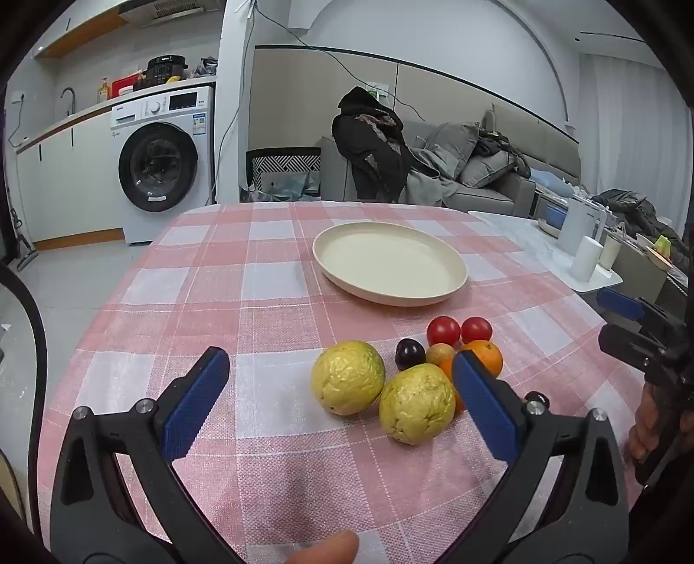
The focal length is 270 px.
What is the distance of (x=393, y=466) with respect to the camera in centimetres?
14.0

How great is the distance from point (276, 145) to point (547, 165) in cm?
280.1

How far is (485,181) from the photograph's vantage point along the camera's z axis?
1.504 metres

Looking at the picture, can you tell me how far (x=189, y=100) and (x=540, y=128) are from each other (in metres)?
3.206

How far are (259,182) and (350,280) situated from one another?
1830 mm

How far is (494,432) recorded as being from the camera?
0.198 ft

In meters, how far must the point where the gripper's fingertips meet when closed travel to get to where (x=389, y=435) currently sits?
0.079

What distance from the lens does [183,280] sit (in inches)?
11.57

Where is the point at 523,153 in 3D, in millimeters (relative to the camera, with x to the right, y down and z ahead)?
(1884, -1226, 2060)

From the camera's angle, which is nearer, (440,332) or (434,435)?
(434,435)

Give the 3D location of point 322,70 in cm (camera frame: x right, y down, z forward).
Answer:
(-14.3, -158.3, 164.7)

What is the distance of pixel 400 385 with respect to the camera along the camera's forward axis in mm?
153

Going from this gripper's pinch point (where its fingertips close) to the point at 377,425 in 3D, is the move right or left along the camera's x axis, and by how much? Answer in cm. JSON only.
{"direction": "right", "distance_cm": 2.7}

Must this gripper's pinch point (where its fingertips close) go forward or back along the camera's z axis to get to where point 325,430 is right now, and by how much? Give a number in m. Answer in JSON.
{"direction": "forward", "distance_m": 0.032}

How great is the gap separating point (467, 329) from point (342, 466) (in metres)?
0.165

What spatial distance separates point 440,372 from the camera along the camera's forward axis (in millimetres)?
158

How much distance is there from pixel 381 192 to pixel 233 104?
1053mm

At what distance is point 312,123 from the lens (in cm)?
188.4

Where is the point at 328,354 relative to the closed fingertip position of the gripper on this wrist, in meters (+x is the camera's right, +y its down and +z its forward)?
(-0.007, 0.020, 0.042)

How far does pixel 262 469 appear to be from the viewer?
0.428 ft

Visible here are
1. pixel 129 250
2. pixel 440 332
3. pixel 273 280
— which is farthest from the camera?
pixel 129 250

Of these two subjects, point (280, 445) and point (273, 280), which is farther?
point (273, 280)

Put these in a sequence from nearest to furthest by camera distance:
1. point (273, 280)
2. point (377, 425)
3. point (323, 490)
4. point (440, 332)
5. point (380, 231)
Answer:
point (323, 490) → point (377, 425) → point (440, 332) → point (273, 280) → point (380, 231)

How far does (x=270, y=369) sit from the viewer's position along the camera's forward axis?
8.05 inches

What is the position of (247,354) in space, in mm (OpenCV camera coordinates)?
(-80, 71, 215)

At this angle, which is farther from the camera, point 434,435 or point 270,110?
point 270,110

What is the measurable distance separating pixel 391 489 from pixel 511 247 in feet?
1.752
